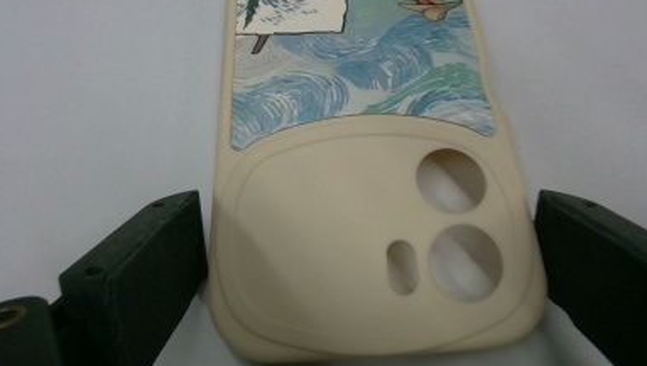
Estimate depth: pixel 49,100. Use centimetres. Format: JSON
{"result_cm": 15.1}
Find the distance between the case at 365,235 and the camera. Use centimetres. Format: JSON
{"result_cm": 7.9}
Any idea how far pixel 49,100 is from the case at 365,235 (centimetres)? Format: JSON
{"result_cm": 14.7}
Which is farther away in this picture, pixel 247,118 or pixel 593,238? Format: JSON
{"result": "pixel 247,118"}
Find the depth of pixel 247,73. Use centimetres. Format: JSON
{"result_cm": 9.8}
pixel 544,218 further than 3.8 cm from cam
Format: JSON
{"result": true}
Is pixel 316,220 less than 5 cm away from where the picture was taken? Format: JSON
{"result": false}
